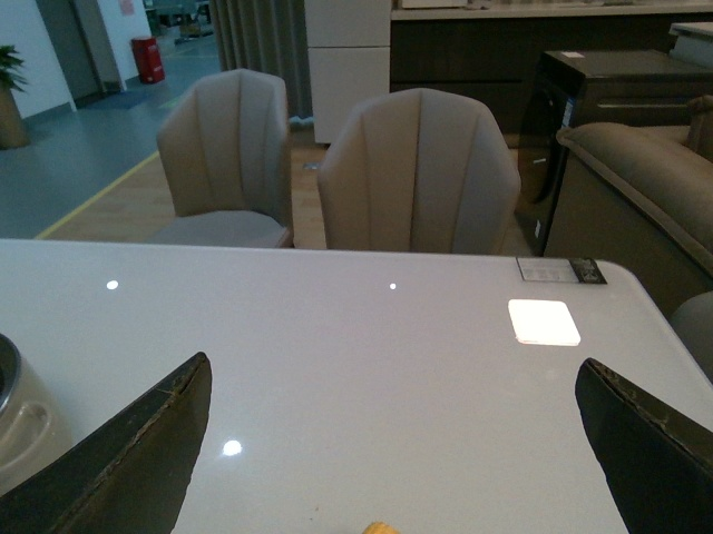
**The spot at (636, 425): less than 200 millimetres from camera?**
Yep.

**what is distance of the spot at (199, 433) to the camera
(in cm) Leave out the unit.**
9.3

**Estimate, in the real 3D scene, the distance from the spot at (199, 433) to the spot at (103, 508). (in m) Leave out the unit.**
0.030

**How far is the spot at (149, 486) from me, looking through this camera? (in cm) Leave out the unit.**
7.6

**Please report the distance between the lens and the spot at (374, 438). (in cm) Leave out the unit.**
49.5

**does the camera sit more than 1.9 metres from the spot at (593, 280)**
Nope.

